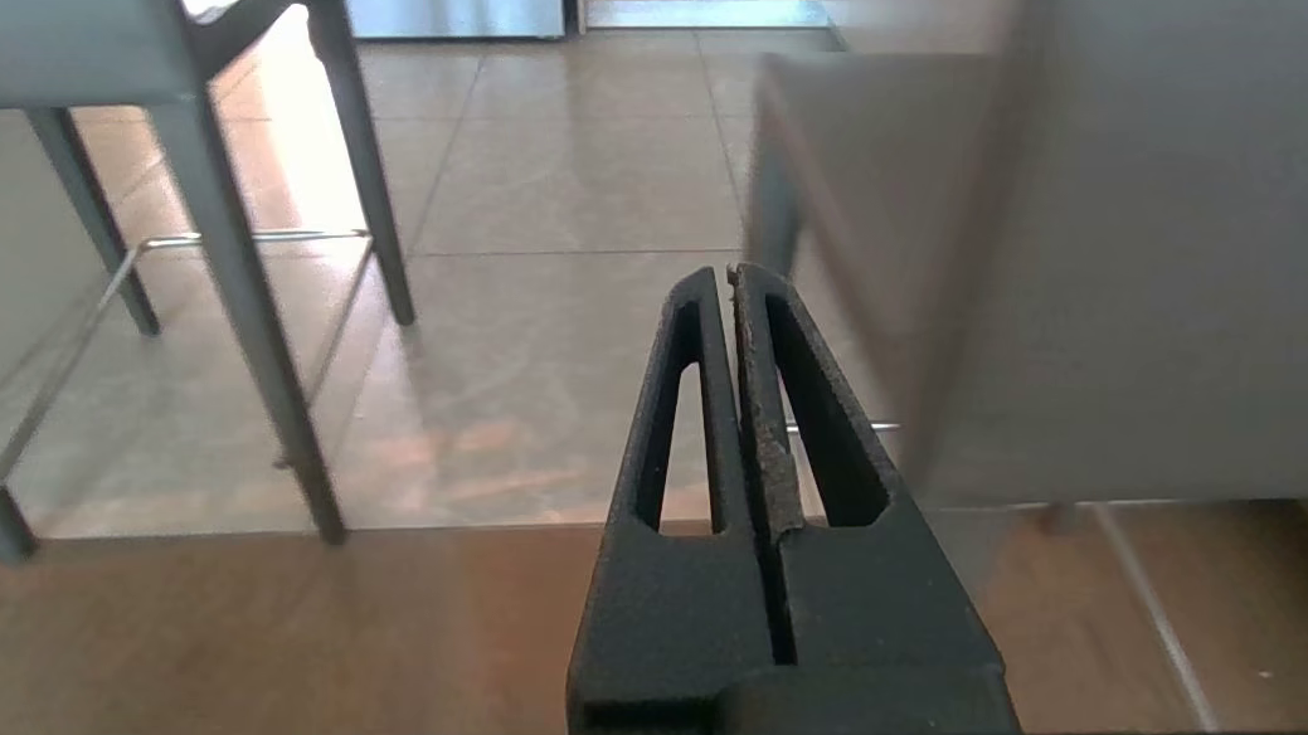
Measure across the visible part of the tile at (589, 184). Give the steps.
Physical span ≈ 59.9 cm
Edges: (437, 187), (728, 183)
Span in pixels = √((728 − 437)² + (187 − 183)²) = 291 px
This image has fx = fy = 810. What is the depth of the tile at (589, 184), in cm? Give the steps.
Distance from the camera = focal length × physical span ÷ span in pixels = 810 × 59.9 ÷ 291 = 166.7 cm
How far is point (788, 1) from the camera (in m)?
2.459
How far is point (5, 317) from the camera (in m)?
1.155
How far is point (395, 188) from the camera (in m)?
1.656
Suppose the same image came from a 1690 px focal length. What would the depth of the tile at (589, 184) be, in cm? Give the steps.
Distance from the camera = focal length × physical span ÷ span in pixels = 1690 × 59.9 ÷ 291 = 347.9 cm
